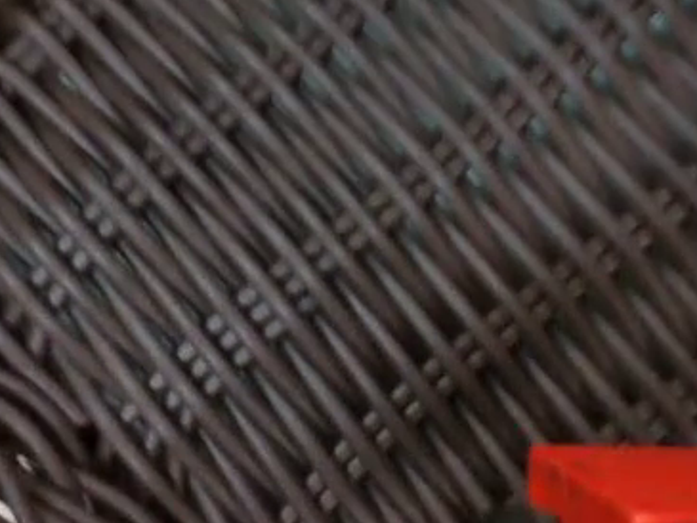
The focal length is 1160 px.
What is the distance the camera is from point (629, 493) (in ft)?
0.31

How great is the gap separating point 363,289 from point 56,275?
0.135 ft

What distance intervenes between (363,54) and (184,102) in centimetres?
2.5

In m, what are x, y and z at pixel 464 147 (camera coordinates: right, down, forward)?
(0.016, -0.015, 0.158)

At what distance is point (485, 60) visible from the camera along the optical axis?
15.9 cm

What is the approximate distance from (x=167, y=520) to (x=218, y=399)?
1.7cm

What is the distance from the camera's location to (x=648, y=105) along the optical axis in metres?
0.16

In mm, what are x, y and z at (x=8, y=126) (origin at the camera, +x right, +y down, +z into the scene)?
(-46, -18, 159)

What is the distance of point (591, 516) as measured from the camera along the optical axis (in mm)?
97

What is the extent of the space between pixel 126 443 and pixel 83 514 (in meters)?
0.01

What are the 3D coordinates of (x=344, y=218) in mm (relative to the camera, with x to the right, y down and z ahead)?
(-1, -6, 157)

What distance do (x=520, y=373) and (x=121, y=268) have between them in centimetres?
5.5

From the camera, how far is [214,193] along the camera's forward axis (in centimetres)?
15.7

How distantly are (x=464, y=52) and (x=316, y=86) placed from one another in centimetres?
2.1

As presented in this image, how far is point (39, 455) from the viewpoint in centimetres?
15.0

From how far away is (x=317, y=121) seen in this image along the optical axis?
158 millimetres

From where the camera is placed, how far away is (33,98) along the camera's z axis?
6.24 inches

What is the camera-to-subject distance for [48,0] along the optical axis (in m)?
0.16
